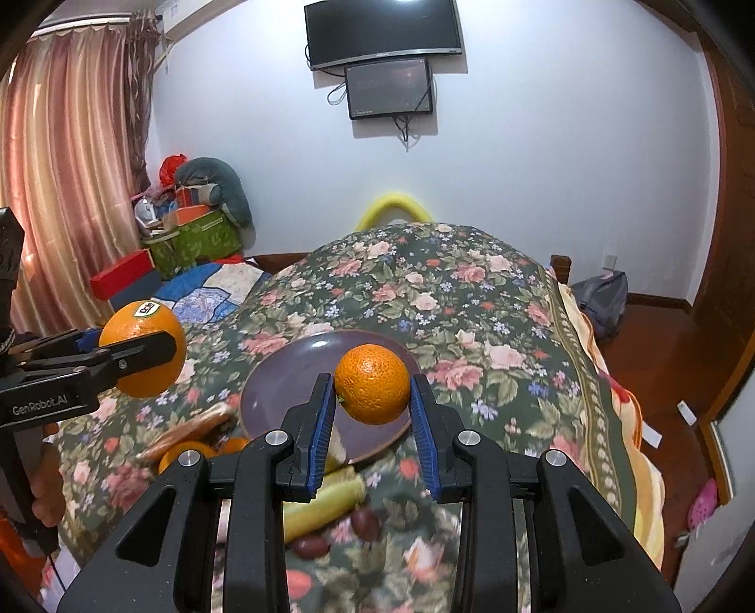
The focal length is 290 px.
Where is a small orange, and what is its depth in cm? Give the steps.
Position in the image: (371, 375)
Endpoints: (372, 344), (372, 424)
Apparent span = 424 - 344 = 80 px
True span ~ 3.2 cm
Depth = focal length * true span / apparent span = 290 * 3.2 / 80 = 11.6 cm
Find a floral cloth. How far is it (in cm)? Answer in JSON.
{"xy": [478, 313], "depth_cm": 41.9}
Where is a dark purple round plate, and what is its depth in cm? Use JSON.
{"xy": [281, 382], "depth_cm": 32.0}
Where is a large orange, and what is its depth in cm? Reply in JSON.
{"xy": [140, 318], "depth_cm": 13.6}
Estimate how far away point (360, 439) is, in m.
0.244
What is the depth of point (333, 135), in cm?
129.1
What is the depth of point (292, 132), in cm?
131.7
